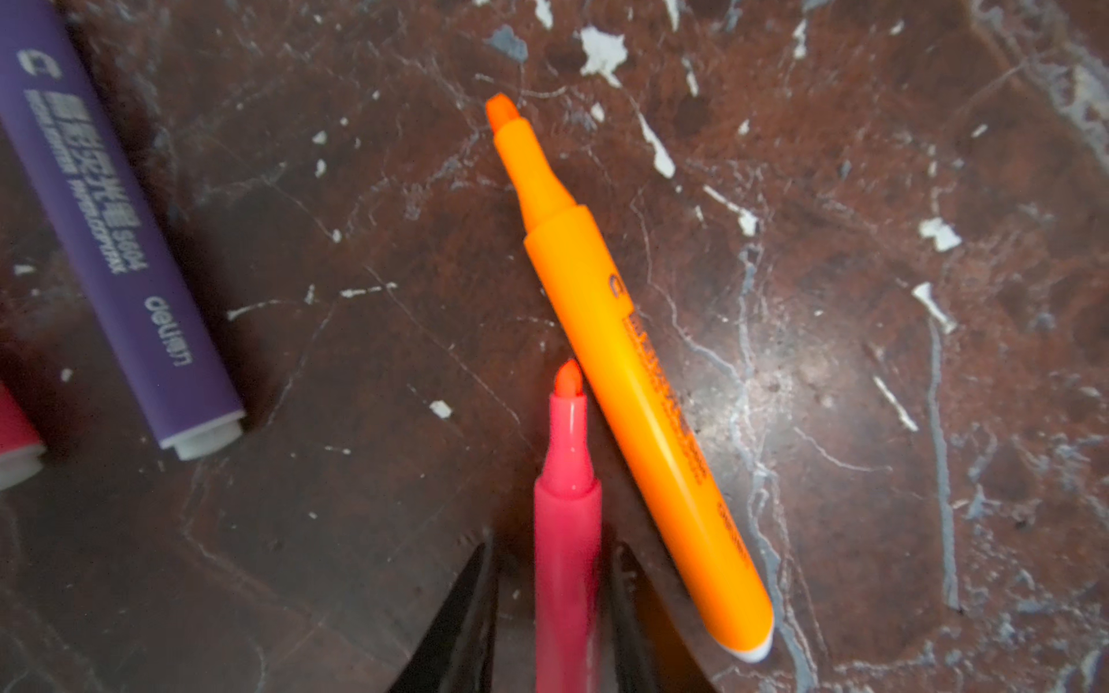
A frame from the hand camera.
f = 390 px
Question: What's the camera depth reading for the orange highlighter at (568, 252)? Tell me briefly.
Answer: Maybe 7.8 cm.

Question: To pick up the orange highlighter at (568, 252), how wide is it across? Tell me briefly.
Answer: 1.5 cm

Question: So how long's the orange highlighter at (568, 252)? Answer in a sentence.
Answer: That's around 12.2 cm.

